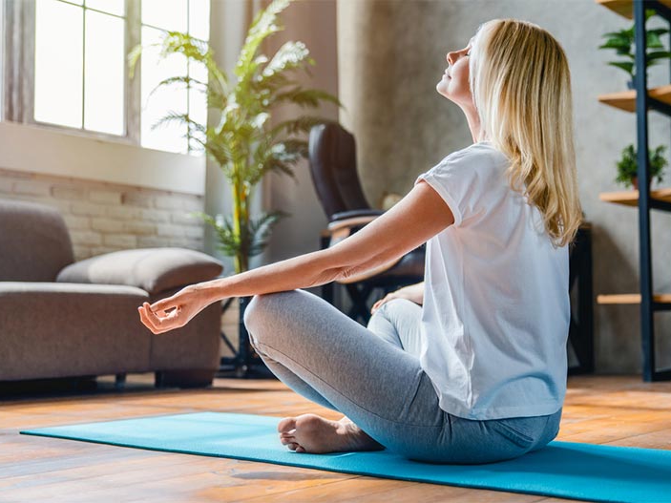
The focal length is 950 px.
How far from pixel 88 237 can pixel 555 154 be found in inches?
128

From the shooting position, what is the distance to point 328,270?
153 centimetres

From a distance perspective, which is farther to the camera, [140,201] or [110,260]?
[140,201]

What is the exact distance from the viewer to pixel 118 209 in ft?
15.0

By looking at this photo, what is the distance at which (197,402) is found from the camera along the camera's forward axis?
3059 mm

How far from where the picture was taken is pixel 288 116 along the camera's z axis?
16.5 feet

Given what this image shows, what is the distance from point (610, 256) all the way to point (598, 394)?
144cm

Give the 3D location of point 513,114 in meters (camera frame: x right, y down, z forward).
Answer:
(0.28, -0.22, 1.50)

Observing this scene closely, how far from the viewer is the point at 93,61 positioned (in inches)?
182

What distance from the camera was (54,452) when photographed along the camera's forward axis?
6.21ft

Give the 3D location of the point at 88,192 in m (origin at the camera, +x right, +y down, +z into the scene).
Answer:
(-1.14, -0.27, 4.43)

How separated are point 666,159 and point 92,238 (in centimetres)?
268

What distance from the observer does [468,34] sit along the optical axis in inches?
203

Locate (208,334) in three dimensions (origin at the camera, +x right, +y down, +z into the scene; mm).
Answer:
(-496, 324, 3740)

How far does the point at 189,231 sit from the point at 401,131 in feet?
4.37

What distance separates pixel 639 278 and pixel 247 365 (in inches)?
71.3

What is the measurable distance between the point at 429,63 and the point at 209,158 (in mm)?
1365

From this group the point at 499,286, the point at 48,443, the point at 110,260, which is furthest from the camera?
the point at 110,260

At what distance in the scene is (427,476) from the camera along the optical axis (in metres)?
1.52

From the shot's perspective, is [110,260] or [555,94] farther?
[110,260]

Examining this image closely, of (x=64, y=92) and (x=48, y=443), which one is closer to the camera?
(x=48, y=443)

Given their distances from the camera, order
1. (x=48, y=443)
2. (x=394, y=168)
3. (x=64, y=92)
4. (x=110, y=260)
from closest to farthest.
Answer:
(x=48, y=443) < (x=110, y=260) < (x=64, y=92) < (x=394, y=168)

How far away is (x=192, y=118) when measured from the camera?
16.8 feet
